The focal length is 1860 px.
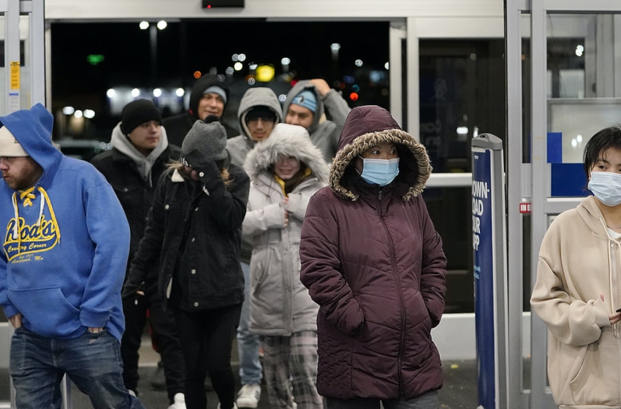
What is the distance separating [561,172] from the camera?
1054cm

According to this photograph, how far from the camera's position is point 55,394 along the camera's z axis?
27.5 feet

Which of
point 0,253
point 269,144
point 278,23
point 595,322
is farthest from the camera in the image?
point 278,23

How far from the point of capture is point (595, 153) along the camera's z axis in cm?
751

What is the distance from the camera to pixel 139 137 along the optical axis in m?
11.7

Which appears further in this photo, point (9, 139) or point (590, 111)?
point (590, 111)

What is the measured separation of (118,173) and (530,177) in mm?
2769

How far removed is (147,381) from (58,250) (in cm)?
541

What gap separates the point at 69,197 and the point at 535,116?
331 centimetres

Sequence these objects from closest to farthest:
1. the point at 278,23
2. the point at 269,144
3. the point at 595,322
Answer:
the point at 595,322, the point at 269,144, the point at 278,23

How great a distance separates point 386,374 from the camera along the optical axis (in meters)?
7.04

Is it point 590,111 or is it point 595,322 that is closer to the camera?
point 595,322

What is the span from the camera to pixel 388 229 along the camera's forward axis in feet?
23.7

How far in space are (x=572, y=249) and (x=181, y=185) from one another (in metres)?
3.11

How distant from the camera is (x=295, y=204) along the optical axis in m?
10.0

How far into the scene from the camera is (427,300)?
7.34 m

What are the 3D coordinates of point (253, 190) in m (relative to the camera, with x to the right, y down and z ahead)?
(-0.32, -0.08, 10.48)

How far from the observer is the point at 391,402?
7234mm

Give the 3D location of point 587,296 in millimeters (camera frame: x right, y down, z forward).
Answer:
(1084, 362, 7277)

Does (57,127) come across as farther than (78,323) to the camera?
Yes

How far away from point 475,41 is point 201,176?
586 centimetres

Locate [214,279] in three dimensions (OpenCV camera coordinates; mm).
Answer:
(-498, 388, 9617)

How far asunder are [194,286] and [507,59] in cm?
228
